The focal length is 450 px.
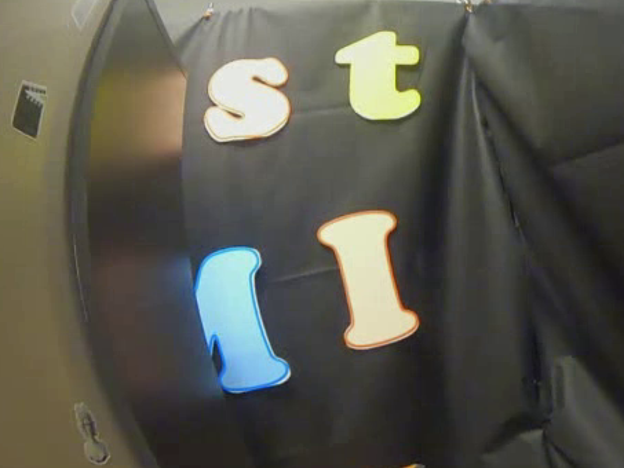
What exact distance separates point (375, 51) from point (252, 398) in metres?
0.876

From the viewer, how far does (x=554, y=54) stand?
599mm

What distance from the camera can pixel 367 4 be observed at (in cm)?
99.3

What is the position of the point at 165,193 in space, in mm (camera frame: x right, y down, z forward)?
(-198, -62, 552)

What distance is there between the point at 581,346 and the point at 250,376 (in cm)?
63.7

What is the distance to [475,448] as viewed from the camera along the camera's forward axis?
0.824m

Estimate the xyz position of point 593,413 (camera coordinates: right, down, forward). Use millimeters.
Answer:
(511, 400, 643)

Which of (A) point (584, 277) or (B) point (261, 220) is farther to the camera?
(B) point (261, 220)

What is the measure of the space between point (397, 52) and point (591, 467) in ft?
3.743

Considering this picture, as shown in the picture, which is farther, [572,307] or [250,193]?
[250,193]

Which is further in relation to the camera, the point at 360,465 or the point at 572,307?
the point at 360,465

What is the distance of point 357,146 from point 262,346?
19.35 inches

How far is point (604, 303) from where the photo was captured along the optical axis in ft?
1.866

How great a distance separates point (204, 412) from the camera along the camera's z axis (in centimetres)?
49.6

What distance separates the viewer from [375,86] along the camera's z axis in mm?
953

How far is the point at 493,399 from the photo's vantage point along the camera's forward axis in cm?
81.6

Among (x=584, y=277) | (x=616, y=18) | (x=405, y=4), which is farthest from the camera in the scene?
(x=405, y=4)

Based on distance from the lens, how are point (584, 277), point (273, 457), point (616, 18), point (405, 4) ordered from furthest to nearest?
1. point (405, 4)
2. point (273, 457)
3. point (584, 277)
4. point (616, 18)

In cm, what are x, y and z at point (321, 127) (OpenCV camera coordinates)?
(0.5, -25.1, 92.1)

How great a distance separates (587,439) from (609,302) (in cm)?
36.1

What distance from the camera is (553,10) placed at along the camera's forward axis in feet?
1.939

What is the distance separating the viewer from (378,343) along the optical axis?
0.866 m

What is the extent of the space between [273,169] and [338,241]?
0.694 ft
